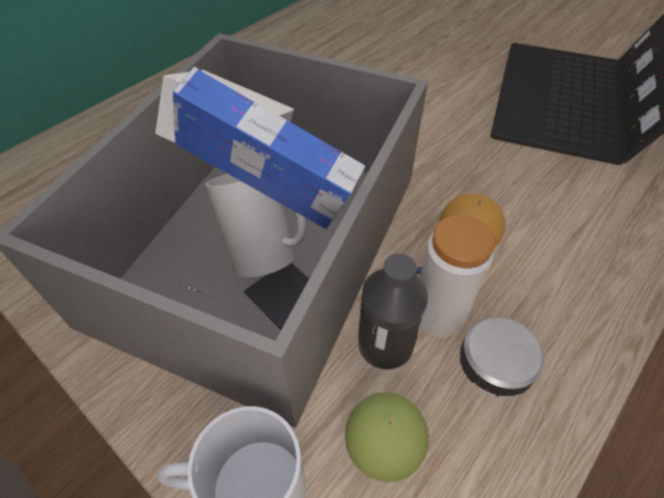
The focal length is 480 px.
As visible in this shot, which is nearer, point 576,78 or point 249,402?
point 249,402

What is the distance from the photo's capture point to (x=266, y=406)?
0.481m

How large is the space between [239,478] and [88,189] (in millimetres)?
340

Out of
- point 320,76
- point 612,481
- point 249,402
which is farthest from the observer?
point 612,481

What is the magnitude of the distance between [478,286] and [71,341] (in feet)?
1.537

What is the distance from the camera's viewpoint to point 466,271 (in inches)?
17.91

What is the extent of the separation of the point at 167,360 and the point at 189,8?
2.250 ft

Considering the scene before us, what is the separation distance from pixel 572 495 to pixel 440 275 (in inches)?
9.65

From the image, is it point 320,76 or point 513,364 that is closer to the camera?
point 513,364

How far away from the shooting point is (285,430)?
412 millimetres

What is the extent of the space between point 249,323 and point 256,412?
0.169m

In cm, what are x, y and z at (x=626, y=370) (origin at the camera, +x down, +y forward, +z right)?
(13.7, 53.6, 33.1)

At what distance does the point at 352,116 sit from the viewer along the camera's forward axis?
0.663 metres

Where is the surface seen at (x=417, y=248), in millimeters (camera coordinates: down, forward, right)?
(-1, 644, 116)

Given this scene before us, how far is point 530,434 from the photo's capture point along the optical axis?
49.4 centimetres

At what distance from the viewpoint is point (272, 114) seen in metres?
0.456

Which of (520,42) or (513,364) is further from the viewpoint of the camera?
(520,42)

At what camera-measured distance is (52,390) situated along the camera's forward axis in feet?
4.343

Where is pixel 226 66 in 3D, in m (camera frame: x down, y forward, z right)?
(-0.262, 0.685, -0.151)

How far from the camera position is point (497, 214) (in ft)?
1.924

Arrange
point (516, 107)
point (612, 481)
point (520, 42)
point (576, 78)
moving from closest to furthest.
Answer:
point (516, 107) → point (576, 78) → point (520, 42) → point (612, 481)

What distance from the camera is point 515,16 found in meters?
1.034

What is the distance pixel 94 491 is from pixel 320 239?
977 mm
